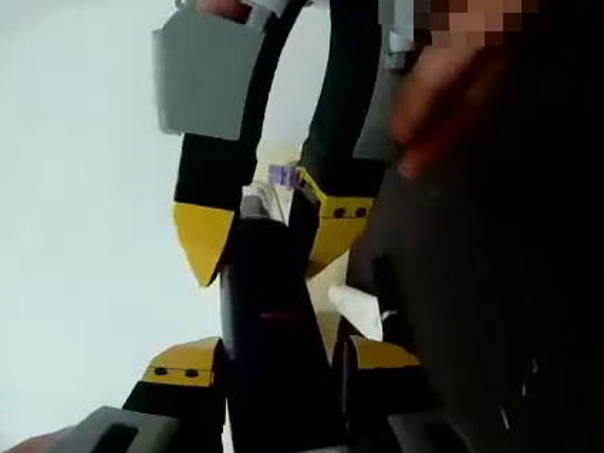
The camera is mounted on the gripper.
Query: What's the camera depth reading for point (321,14) (metres)?
Result: 0.516 metres
Query: Estimate how far from the lens point (191,34) is. Measure in metres.
Result: 0.060 metres
Query: Of the two, point (367,310) and point (364,144), which is closest to the camera?
Result: point (364,144)
Query: If I'm looking through this camera, how far away is point (233,20) (metres)?
Result: 0.062 metres
Query: How far is point (364,144) to point (223,87) (metres)?
Result: 0.050 metres
Query: Point (223,87) and point (95,378): which of them is farther from the lens?
Result: point (95,378)
Query: For the log: distance between point (367,310) and point (233,20) (metres)?
Result: 0.253 metres
